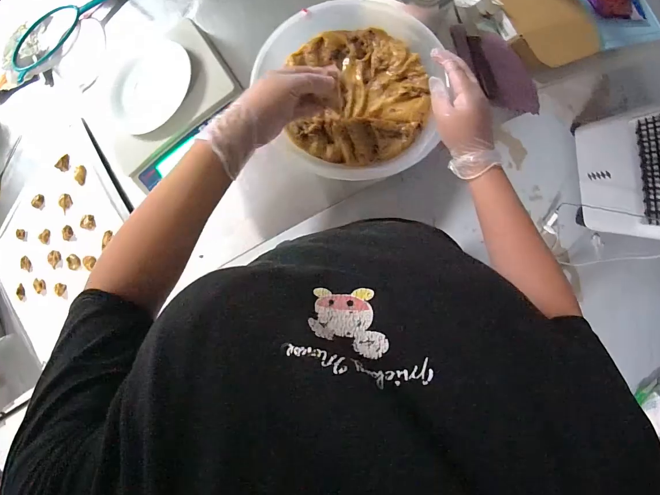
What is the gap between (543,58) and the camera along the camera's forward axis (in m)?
0.439

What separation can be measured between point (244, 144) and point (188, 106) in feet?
0.654

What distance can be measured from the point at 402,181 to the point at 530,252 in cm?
88.4

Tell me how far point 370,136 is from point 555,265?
0.904 ft

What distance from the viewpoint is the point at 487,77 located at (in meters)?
0.464

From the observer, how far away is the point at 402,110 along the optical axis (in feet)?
1.421

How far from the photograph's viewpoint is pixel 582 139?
3.775ft

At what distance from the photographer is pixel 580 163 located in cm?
118.4

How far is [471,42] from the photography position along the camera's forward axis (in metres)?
0.462

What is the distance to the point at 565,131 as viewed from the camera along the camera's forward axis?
1.235 meters

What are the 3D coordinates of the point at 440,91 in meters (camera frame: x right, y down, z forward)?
(0.123, -0.178, 0.360)

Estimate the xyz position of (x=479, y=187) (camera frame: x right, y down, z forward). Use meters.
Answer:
(0.160, -0.067, 0.355)

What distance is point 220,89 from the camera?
1.453ft

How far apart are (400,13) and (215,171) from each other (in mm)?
312

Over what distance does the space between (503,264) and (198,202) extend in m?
0.302

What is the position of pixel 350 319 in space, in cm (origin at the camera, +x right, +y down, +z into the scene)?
(1.2, 4.0, 19.4)

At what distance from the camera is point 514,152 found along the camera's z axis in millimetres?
1275
